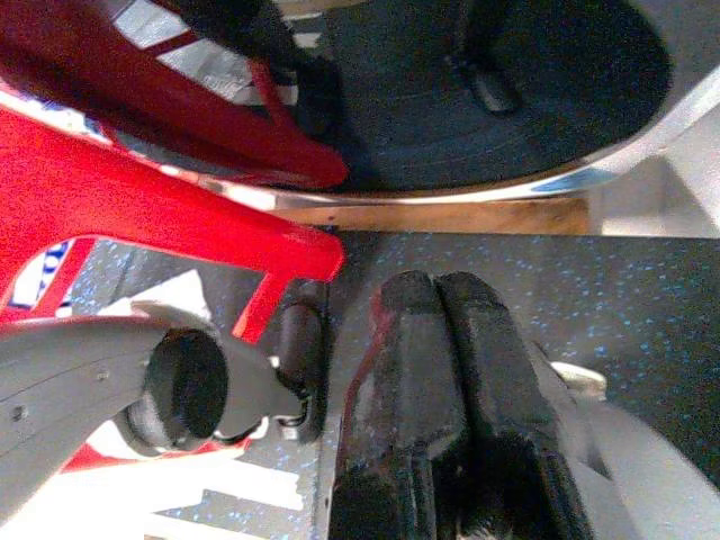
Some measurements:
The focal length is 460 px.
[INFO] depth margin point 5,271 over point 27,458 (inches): 4
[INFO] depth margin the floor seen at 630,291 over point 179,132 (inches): 7
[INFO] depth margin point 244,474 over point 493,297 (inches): 22
